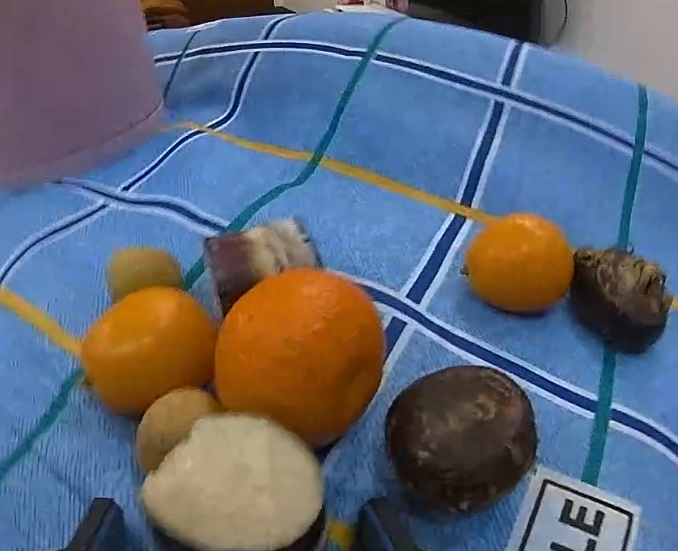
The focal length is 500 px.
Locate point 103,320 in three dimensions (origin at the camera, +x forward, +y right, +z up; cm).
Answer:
(13.7, -7.0, -1.2)

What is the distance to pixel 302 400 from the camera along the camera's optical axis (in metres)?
0.119

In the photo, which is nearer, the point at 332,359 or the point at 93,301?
the point at 332,359

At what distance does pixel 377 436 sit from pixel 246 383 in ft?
0.143

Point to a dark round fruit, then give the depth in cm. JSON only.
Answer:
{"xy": [463, 438], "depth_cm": 11.8}

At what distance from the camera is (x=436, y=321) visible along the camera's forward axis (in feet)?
0.578

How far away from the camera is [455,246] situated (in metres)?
0.212

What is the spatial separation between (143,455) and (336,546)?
0.056 m

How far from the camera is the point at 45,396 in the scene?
0.458ft

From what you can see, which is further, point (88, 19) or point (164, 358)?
point (88, 19)

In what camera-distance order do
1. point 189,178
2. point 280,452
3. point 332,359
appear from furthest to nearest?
point 189,178, point 332,359, point 280,452

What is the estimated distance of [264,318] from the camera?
0.122 metres

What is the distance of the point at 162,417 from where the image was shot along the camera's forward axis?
11.8 cm

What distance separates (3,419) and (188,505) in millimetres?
92

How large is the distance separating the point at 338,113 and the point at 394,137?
0.037 metres

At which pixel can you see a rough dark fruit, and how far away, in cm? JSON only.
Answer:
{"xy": [620, 297], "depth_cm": 16.8}

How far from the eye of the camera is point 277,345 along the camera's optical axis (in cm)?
11.9

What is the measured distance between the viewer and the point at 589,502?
12.4 centimetres

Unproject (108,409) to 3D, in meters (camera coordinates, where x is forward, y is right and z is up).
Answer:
(0.138, -0.071, -0.040)
